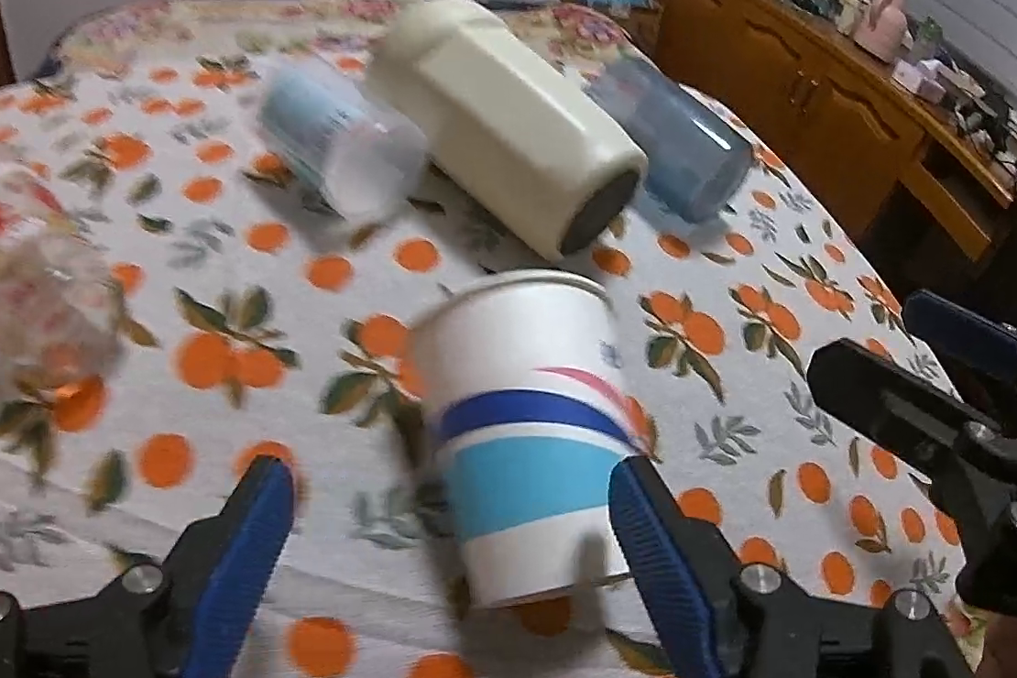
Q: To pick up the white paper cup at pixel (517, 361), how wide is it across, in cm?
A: I'd estimate 5.2 centimeters.
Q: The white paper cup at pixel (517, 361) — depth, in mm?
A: 138 millimeters.
